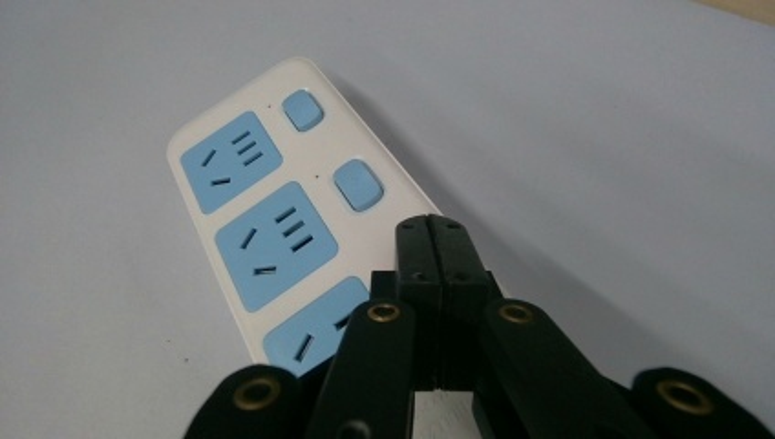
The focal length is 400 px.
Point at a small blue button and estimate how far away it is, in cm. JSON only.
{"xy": [357, 182], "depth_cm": 12.8}
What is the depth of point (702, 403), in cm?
5.4
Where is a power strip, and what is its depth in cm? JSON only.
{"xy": [300, 191], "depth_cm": 13.3}
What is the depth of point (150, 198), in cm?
18.9
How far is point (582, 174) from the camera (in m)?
0.143
